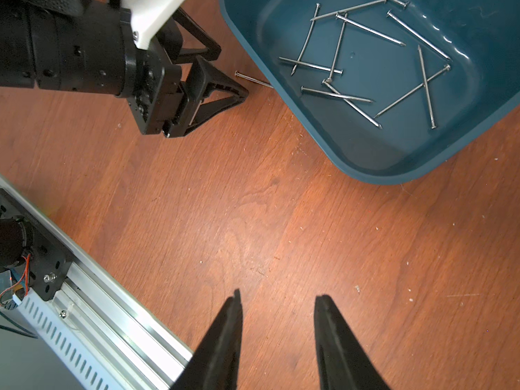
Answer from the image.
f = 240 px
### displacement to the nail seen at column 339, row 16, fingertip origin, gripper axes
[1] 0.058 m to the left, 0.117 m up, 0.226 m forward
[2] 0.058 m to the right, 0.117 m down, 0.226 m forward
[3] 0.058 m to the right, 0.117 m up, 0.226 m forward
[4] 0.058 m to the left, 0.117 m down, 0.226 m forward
3

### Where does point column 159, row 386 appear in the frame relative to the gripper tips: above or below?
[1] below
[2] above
1

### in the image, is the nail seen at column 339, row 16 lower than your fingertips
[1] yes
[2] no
2

